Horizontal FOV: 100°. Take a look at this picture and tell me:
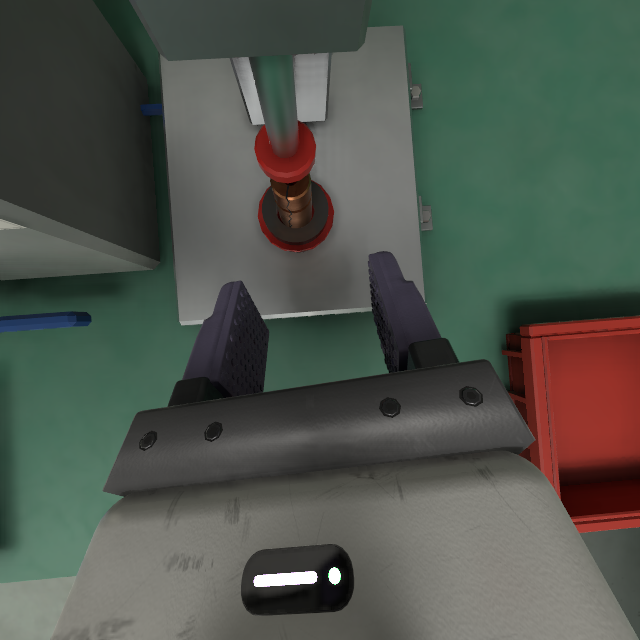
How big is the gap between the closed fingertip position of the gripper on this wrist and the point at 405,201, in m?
0.137

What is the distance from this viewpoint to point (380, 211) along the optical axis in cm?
21.2

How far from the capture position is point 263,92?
9.1 cm

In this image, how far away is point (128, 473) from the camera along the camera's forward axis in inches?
2.47

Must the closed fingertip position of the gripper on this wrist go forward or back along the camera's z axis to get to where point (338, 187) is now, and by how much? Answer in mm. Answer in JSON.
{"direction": "forward", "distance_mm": 80}

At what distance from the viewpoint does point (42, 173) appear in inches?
5.14

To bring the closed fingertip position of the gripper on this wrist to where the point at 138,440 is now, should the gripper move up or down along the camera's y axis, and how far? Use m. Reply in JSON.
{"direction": "down", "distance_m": 0.042}

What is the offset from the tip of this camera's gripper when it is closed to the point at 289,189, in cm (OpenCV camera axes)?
(-1.4, -6.6, 2.6)

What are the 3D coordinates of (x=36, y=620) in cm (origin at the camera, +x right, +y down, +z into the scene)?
(-108.8, 115.3, 101.9)

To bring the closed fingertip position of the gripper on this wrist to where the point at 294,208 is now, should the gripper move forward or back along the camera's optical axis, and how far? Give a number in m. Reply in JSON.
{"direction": "forward", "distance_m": 0.039}

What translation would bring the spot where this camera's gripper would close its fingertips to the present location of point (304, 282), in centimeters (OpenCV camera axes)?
(-0.9, -1.9, 7.9)

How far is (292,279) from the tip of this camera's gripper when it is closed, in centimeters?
8.3

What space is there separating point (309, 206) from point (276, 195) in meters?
0.028

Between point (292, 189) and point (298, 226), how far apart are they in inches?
1.76

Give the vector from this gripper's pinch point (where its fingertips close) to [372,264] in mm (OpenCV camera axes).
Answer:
(25, -12, -23)

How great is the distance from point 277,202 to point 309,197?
21 millimetres

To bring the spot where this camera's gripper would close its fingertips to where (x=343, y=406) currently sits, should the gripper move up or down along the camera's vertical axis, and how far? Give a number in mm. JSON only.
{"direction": "down", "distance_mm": 32}

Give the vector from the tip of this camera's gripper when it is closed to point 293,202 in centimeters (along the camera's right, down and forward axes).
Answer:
(-1.2, -6.0, 3.0)

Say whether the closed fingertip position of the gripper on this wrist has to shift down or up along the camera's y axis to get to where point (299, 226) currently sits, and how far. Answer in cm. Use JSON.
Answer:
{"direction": "up", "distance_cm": 6.0}

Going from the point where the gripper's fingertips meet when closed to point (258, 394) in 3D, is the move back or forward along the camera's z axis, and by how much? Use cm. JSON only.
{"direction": "back", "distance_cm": 6.1}
